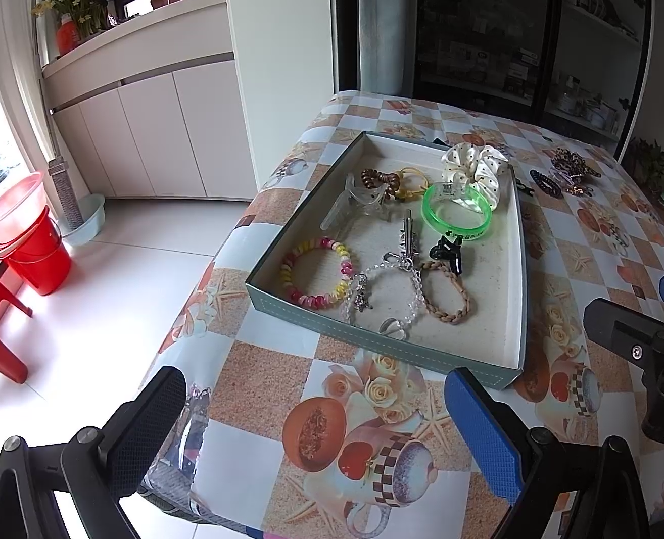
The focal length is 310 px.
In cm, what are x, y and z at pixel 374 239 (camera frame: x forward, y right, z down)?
(29.6, 4.1, -2.9)

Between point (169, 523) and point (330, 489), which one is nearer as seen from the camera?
point (330, 489)

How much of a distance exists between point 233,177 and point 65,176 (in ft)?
2.804

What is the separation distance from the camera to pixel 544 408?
183 mm

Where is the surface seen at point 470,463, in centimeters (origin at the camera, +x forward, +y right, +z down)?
(16.4, 9.5, 12.8)

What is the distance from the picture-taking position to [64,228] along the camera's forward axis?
112.3cm

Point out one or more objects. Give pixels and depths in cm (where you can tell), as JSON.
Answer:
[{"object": "beaded bracelet", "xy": [317, 273]}, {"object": "grey-green tray", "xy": [382, 338], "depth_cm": 19.6}, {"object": "green bangle", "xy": [457, 212]}]

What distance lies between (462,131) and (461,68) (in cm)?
60.3

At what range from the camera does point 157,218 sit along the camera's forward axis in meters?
1.238

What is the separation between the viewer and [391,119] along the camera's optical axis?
0.522 m

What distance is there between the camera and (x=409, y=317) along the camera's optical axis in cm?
23.6

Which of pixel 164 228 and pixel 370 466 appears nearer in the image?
pixel 370 466

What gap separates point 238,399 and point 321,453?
0.070 metres

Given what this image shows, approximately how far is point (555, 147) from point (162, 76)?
1.155 m

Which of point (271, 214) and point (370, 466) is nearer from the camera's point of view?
point (370, 466)

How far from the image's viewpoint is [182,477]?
0.157 m

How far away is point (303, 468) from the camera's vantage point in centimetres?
16.8

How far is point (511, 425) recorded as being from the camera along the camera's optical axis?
70mm
